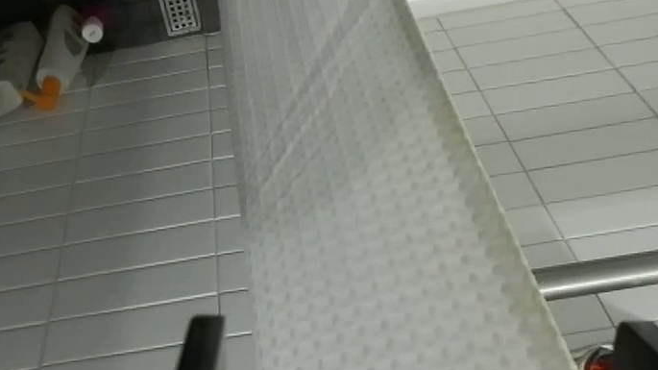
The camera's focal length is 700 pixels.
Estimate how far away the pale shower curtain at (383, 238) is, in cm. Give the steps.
Physical size: about 11.1 cm
Endpoints: (252, 300), (491, 188)
Apparent size = sqrt((491 - 252)^2 + (300 - 188)^2) = 264 px
Distance from the camera = focal length * physical size / apparent size = 700 * 11.1 / 264 = 29.4 cm
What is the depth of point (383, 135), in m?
0.34
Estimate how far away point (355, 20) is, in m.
0.40
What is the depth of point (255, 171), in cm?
36.3
